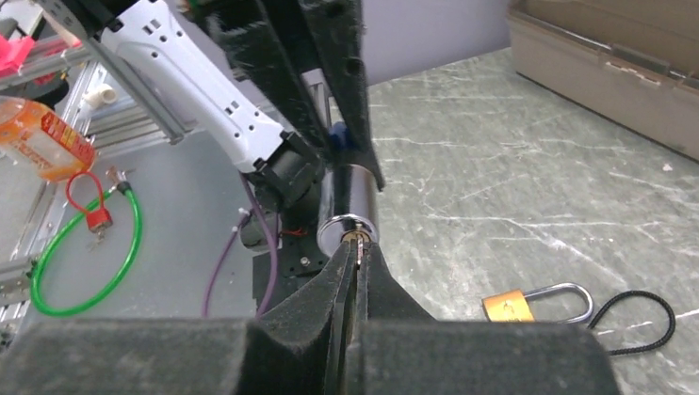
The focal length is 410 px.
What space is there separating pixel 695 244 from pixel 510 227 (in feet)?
0.668

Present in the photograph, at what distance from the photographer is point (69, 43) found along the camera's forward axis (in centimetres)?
113.5

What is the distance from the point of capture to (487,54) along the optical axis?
71.6 cm

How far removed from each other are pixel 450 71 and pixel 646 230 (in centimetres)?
40.6

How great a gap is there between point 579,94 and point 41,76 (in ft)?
4.261

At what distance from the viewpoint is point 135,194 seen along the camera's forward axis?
0.744m

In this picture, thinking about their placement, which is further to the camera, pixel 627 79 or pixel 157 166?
pixel 157 166

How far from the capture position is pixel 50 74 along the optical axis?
1135 mm

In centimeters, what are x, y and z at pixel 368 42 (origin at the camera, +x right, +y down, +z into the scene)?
(3.5, -27.3, 72.1)

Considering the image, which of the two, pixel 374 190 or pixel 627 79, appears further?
pixel 627 79

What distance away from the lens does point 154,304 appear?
1.944ft

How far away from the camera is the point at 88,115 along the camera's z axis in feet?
3.128

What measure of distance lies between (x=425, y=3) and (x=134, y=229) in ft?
1.983

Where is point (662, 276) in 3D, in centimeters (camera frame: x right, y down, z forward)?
(34.8, 8.7, 42.8)

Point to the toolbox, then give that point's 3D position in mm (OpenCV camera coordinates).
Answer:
(647,51), at (352, -173, 456)

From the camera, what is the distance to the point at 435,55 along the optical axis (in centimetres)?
75.2

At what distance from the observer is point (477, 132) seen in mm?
618

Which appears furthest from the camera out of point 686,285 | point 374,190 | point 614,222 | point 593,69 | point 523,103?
point 523,103
